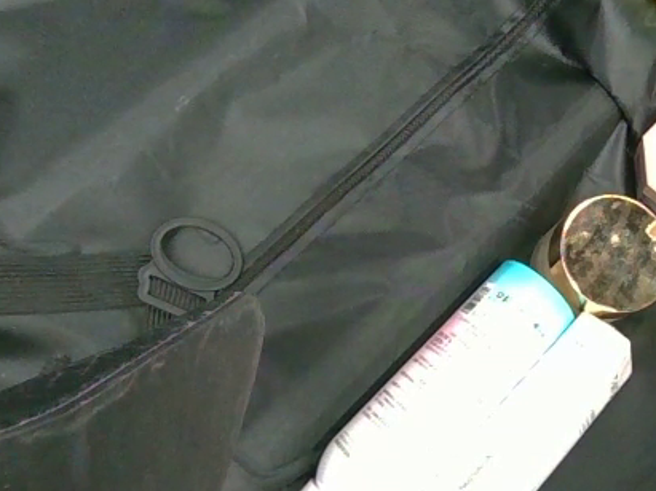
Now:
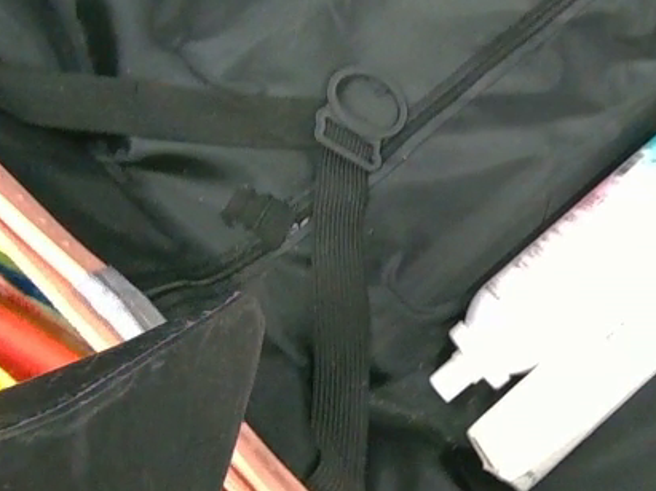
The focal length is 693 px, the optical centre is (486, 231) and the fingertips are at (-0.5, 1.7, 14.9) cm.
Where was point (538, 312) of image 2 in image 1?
[394, 462]
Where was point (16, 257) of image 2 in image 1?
out of view
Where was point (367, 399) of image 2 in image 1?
out of view
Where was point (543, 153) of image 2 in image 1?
[388, 294]
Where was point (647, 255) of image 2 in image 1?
[499, 393]
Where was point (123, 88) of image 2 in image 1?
out of view
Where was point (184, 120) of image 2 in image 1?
out of view
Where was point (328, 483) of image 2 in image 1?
out of view
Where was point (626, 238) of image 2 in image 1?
[477, 377]
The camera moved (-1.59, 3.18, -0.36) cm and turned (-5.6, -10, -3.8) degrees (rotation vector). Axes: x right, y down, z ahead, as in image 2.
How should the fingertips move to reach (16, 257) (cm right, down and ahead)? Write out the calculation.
In image 1: out of view, so can't triangulate
Depth ≈ 19.8 cm
Right of the camera ≈ -13.6 cm
Down from the camera ≈ 0.7 cm
Offset = (right, down, depth) - fingertips = (-13.6, 0.7, 19.8) - (-0.5, 1.7, 14.9) = (-13.1, -1.0, 4.9) cm
Between the fingers? no
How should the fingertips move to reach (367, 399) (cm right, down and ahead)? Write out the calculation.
In image 1: out of view, so can't triangulate
Depth ≈ 29.0 cm
Right of the camera = (x - centre x) * depth / focal length = (367 - 486) * 29.0 / 693 = -5.0 cm
Down from the camera = (y - centre y) * depth / focal length = (399 - 231) * 29.0 / 693 = 7.0 cm
Offset = (right, down, depth) - fingertips = (-5.0, 7.0, 29.0) - (-0.5, 1.7, 14.9) = (-4.5, 5.3, 14.1) cm
Between the fingers? no
